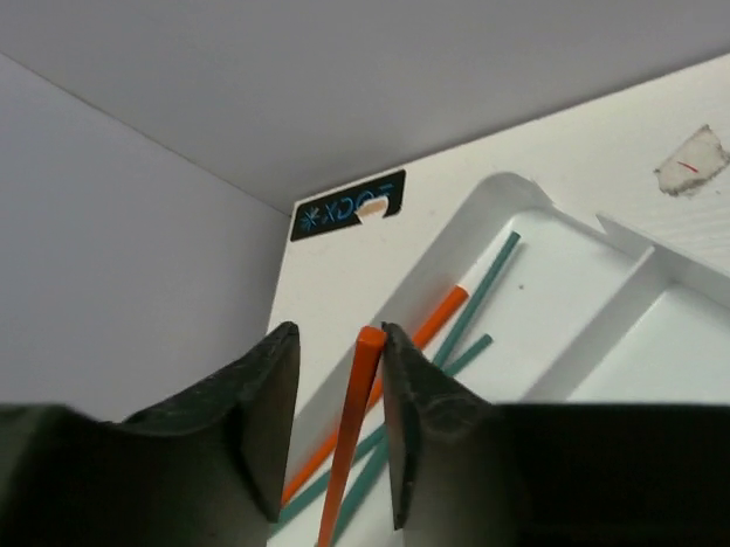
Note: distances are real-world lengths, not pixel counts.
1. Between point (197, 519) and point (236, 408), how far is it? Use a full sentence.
In the real scene, point (236, 408) and point (197, 519) are separated by 2.0 cm, point to point.
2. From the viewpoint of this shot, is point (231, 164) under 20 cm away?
no
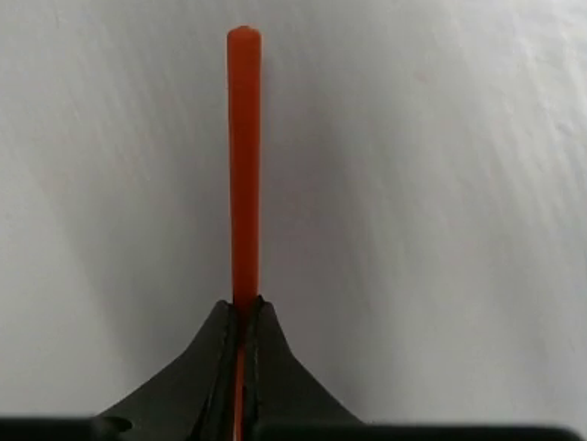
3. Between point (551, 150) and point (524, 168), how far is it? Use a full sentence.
In the real scene, point (524, 168) and point (551, 150) are separated by 0.7 cm, point to point.
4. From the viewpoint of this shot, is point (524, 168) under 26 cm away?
yes
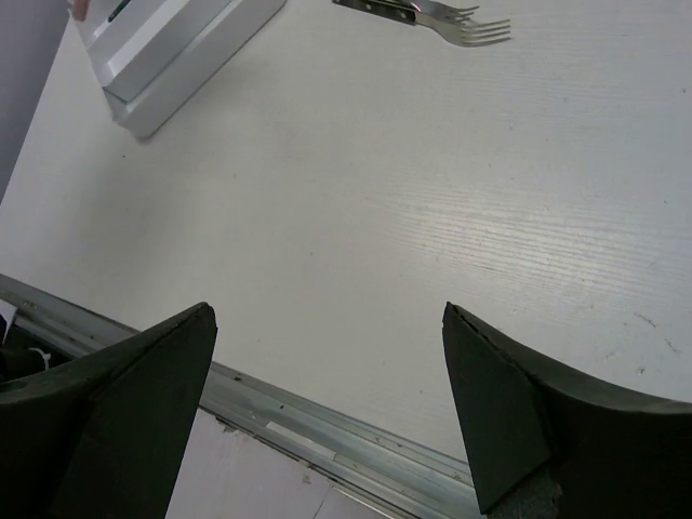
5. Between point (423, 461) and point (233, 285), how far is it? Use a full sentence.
In the real scene, point (233, 285) and point (423, 461) are separated by 25.7 cm, point to point.
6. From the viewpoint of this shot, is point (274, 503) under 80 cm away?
yes
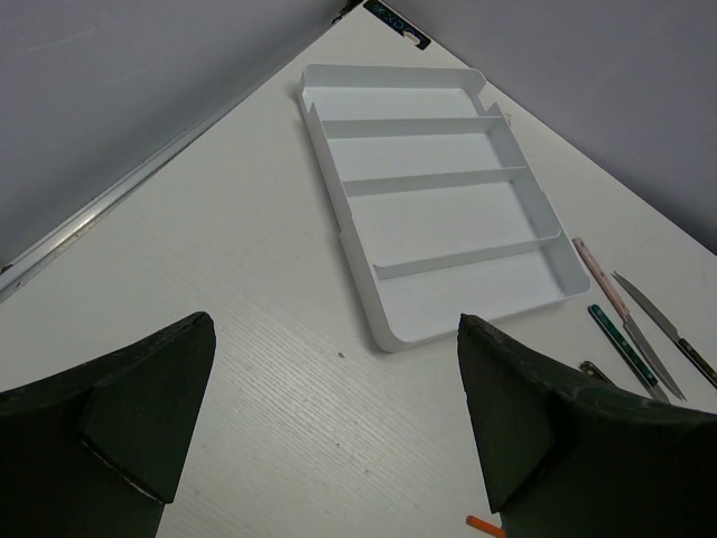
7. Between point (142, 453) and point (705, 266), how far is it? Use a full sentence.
In the real scene, point (705, 266) and point (142, 453) are separated by 80.1 cm, point to point.
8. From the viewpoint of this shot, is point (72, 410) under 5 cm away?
no
